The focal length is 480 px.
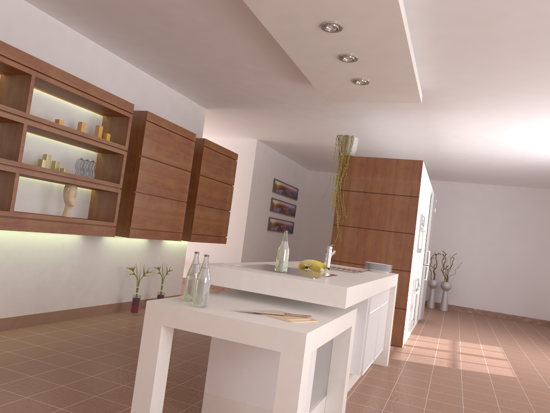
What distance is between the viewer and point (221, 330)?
6.38 feet

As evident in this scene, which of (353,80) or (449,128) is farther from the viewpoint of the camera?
(449,128)

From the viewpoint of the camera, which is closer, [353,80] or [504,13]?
[504,13]

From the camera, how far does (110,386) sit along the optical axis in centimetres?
279

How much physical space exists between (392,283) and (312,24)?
7.01 feet

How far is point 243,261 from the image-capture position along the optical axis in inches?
304

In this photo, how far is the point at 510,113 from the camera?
15.6ft

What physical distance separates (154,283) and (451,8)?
4.14 m

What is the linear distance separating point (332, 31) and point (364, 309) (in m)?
1.84

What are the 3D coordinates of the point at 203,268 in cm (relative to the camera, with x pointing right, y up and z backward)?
(-31, -27, -210)

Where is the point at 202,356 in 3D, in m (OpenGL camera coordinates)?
(-0.56, -1.16, -3.69)

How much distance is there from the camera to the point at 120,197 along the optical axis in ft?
13.9

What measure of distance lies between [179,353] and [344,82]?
102 inches

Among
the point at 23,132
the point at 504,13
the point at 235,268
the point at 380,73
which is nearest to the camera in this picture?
the point at 235,268

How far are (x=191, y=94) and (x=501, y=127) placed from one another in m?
3.52

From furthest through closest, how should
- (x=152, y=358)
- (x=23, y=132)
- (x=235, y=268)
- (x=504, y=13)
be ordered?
(x=23, y=132) → (x=504, y=13) → (x=235, y=268) → (x=152, y=358)

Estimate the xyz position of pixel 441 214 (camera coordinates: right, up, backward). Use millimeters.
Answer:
(3317, -155, -9474)

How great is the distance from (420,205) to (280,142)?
300 centimetres

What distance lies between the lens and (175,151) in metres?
4.96

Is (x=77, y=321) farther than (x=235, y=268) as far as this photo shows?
Yes

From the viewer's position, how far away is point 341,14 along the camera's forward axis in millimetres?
2850

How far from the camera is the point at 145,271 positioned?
531 cm

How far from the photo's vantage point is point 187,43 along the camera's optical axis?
401 centimetres
